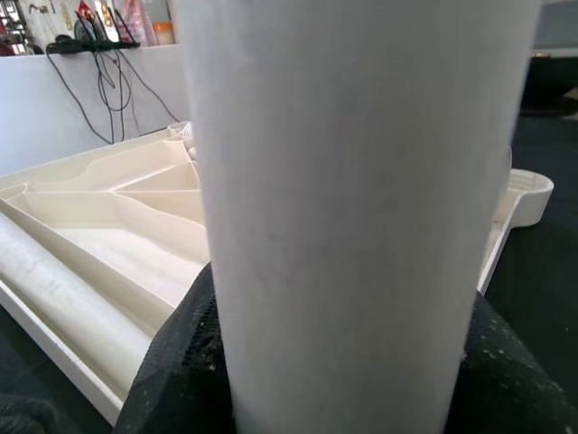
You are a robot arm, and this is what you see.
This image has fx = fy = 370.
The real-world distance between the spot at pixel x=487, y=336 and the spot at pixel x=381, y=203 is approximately 3.6 cm.
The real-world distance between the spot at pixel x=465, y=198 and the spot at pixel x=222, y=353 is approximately 4.4 cm.
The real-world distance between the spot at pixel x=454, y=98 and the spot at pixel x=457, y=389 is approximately 4.8 cm.
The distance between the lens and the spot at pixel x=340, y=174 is 4.6 cm.
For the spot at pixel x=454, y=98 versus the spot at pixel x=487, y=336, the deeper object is the spot at pixel x=487, y=336.
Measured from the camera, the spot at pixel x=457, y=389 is 6.2 cm away.
